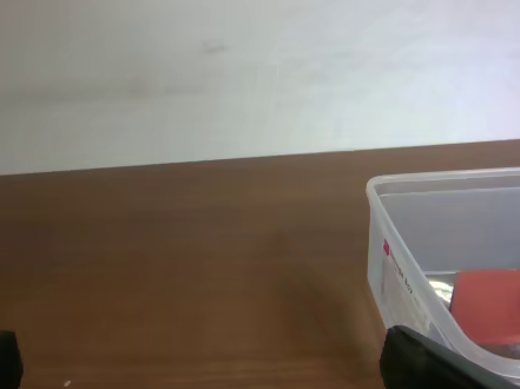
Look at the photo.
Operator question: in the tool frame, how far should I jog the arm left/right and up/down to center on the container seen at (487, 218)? right: 23.4 cm; down: 7.0 cm
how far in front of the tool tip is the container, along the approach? approximately 21.0 cm
